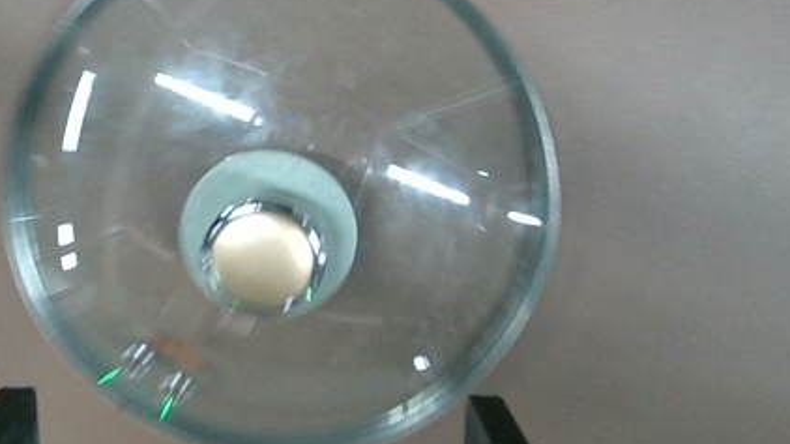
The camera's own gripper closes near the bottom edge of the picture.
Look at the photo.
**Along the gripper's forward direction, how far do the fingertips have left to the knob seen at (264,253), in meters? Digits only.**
0.103

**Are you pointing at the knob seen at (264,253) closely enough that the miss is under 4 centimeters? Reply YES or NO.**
YES

